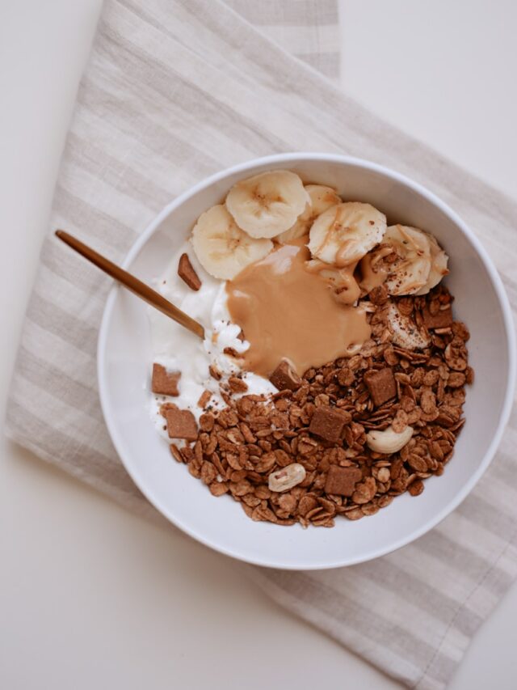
- i wonder if the banana slice @ (267, 202) is wider than 0.01 metres
A) Yes B) No
- A)
- Check whether the width of the cashew nut @ (388, 440) is under 0.026 metres.
A) No B) Yes
- B)
- Determine the length of the cashew nut @ (388, 440).
A) 0.040 metres B) 0.020 metres C) 0.081 metres D) 0.163 metres
- B)
- Checking: how far is the gold spoon @ (133, 283) from my camera right now?
A) 0.368 metres B) 0.775 metres C) 0.175 metres
- A)
- Need depth of the banana slice @ (267, 202) from the camera.
A) 0.227 metres B) 0.394 metres
- B)
